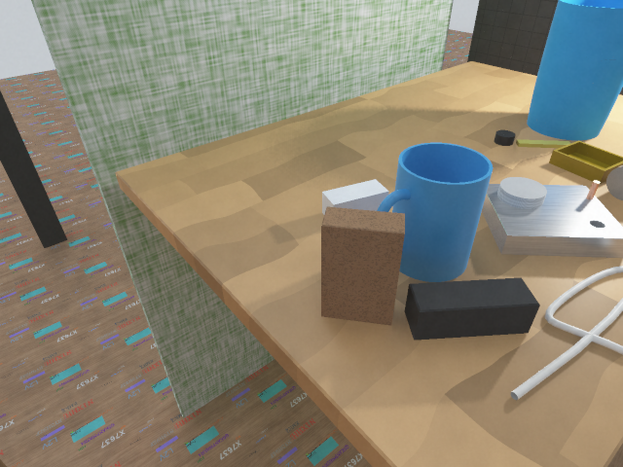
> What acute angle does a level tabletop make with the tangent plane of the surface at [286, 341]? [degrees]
1°
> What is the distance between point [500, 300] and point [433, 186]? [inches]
4.4 inches
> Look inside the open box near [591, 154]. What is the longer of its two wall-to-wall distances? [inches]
2.7 inches
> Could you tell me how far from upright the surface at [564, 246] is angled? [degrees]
0°
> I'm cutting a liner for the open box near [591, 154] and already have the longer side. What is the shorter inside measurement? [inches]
2.2 inches
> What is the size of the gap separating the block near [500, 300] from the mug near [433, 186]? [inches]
1.5 inches
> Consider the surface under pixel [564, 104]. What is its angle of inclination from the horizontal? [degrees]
87°
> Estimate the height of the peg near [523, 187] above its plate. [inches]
0.5 inches
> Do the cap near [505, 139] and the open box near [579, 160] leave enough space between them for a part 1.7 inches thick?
Yes
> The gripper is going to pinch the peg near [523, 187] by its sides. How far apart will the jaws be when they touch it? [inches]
2.0 inches
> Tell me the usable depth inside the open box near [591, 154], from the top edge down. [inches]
0.7 inches
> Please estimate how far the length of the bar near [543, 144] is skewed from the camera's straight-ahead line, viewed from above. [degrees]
83°
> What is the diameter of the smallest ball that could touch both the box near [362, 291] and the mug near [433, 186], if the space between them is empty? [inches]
1.0 inches
